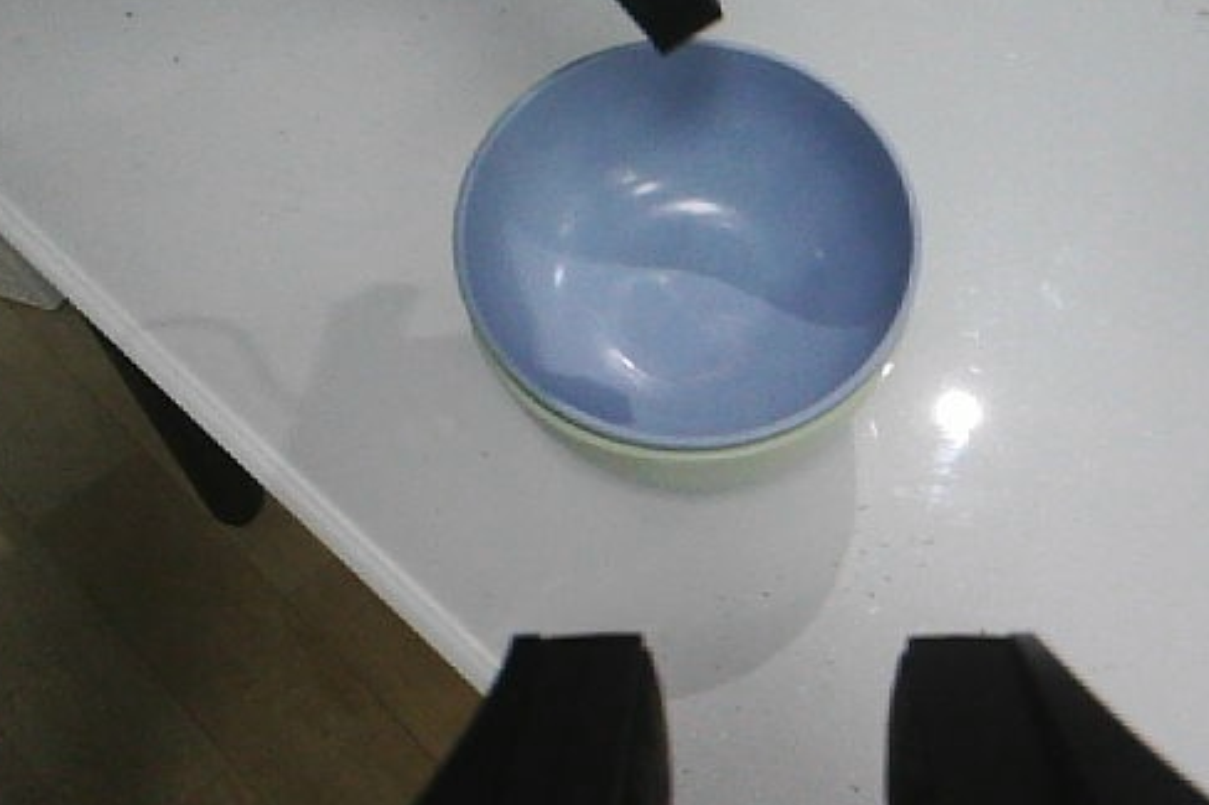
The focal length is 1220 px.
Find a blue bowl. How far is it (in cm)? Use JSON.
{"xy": [687, 229], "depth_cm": 41.0}
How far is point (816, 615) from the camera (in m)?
0.37
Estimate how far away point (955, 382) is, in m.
0.41
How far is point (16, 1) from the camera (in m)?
0.51
